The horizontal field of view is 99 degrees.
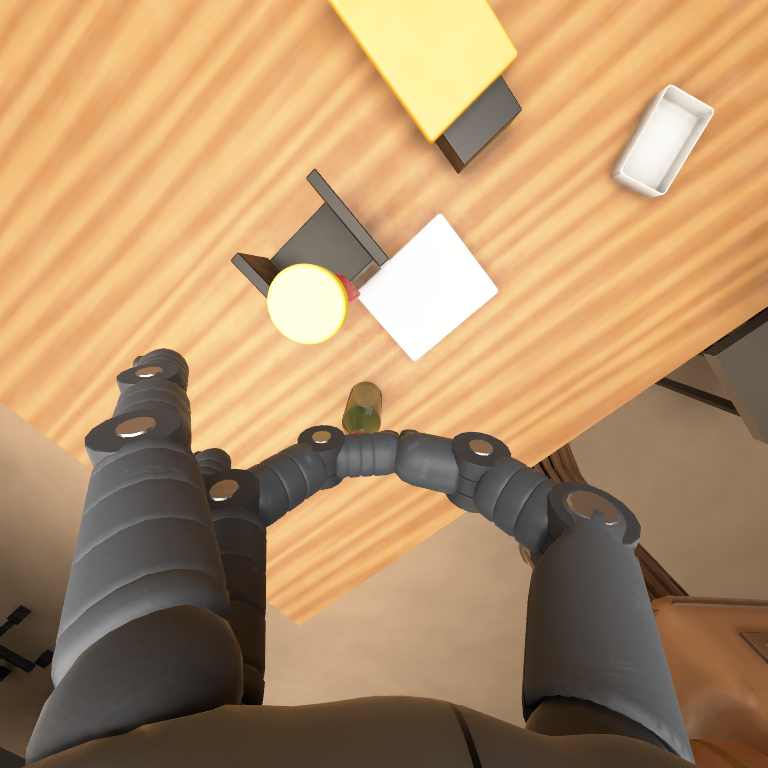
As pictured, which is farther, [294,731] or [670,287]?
[670,287]

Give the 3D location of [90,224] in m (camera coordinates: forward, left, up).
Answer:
(0.585, 0.533, 0.289)

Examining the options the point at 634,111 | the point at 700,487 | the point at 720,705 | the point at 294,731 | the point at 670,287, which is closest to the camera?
the point at 294,731

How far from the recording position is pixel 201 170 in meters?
0.56

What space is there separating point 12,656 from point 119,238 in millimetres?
2906

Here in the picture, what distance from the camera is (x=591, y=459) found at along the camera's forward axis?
62.25 inches

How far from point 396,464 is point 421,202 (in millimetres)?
582

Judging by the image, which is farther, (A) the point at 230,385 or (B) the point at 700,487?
(B) the point at 700,487

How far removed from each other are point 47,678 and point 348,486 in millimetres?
3012

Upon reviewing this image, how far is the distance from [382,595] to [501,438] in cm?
161.4

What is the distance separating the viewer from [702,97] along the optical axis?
52.3 cm

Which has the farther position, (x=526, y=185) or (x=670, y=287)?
(x=670, y=287)

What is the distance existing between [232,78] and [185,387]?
0.67 m

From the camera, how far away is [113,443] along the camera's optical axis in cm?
6.4

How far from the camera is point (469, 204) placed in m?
0.57

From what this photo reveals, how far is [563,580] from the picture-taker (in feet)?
0.22

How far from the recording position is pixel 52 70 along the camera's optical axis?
51.6 cm

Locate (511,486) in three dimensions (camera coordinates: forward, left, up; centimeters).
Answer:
(9.3, -3.7, -3.0)

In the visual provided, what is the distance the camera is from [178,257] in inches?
23.69

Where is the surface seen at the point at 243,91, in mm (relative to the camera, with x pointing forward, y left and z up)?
(523, 228, 475)

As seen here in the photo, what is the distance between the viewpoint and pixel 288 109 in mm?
530

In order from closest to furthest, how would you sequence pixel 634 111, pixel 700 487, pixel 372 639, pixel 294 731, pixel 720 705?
pixel 294 731
pixel 720 705
pixel 634 111
pixel 700 487
pixel 372 639

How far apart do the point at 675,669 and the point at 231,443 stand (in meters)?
0.81
